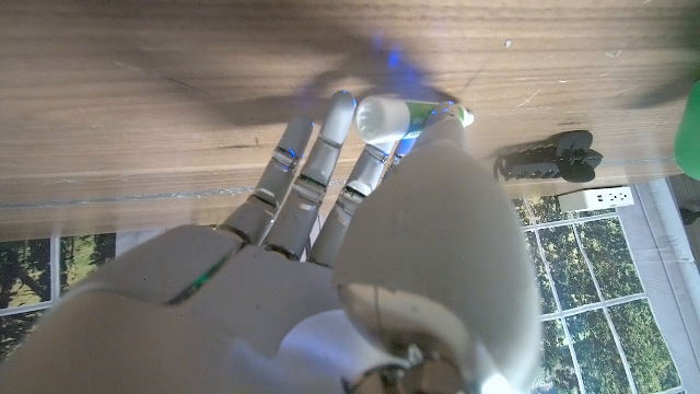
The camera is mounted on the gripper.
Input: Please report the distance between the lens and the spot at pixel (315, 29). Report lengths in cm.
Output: About 9.9 centimetres.
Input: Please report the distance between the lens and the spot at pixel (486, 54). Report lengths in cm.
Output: About 12.3 centimetres.
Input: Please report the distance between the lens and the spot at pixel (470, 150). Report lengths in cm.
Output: About 25.3 centimetres.
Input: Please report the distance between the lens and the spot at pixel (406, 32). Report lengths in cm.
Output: About 10.5 centimetres.
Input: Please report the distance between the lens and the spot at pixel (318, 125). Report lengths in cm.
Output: About 17.2 centimetres.
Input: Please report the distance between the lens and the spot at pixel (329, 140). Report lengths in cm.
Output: About 12.4 centimetres.
